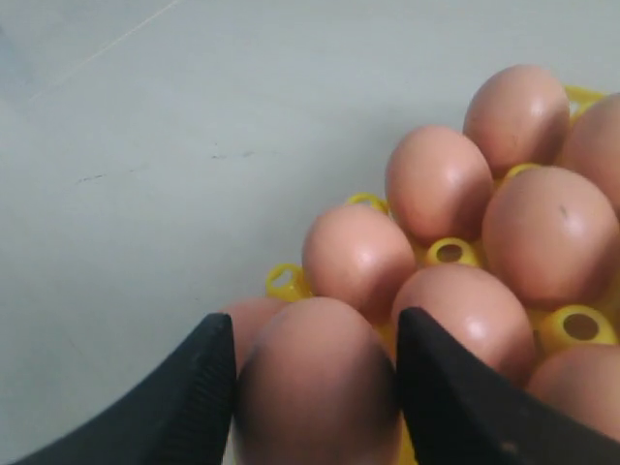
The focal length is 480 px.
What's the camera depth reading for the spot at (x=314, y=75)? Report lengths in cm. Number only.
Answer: 40.4
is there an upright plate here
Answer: no
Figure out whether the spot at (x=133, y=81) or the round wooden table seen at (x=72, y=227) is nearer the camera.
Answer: no round wooden table visible
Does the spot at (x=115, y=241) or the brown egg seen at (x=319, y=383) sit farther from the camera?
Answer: spot at (x=115, y=241)
